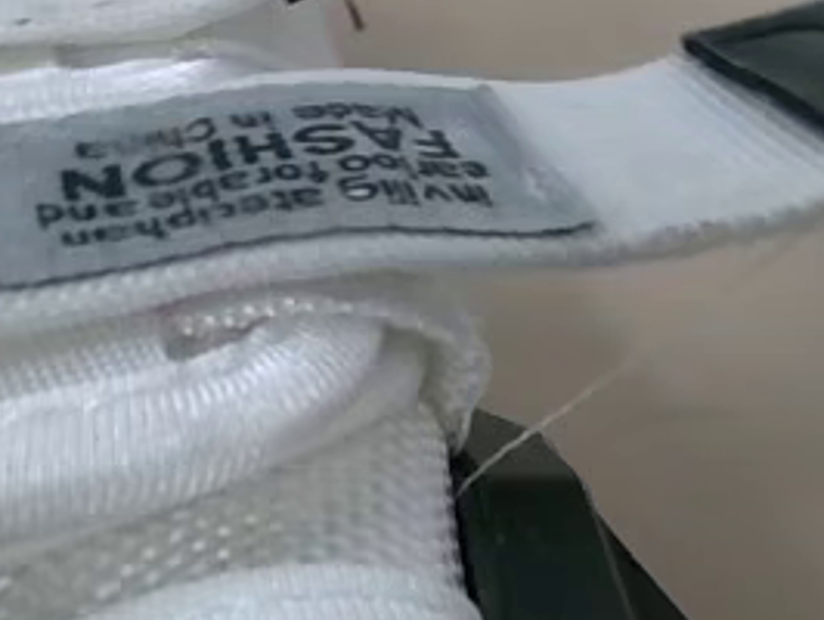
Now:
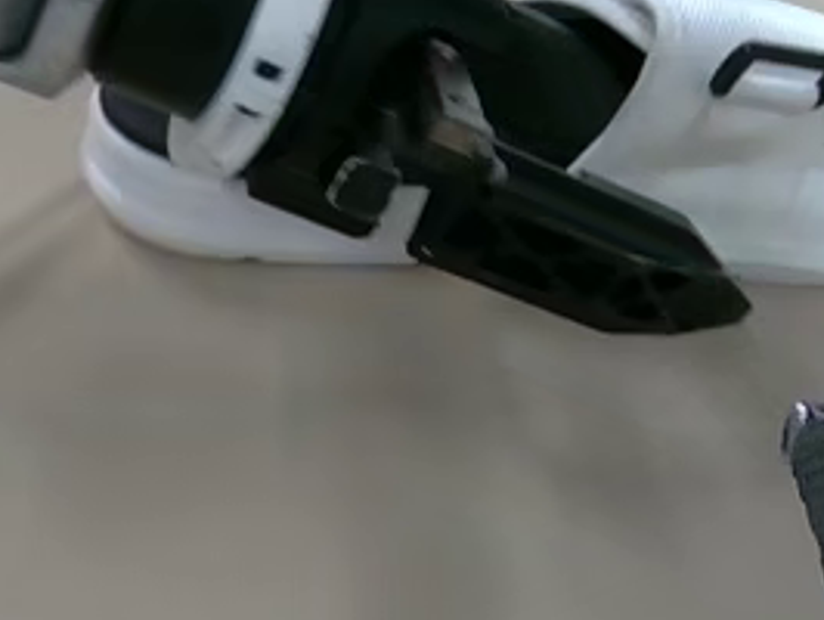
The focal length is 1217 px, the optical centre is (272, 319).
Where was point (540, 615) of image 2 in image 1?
hidden
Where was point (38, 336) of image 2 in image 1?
out of view
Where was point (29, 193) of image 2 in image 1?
out of view
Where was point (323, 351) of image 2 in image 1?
out of view
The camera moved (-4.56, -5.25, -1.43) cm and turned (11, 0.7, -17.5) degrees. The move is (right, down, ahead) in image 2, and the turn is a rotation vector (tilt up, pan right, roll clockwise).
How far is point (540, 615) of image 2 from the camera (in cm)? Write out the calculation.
Match in image 1: hidden, so can't triangulate
Depth ≈ 22.3 cm
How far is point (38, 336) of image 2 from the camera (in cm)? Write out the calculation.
Match in image 1: out of view, so can't triangulate
Depth ≈ 26.3 cm
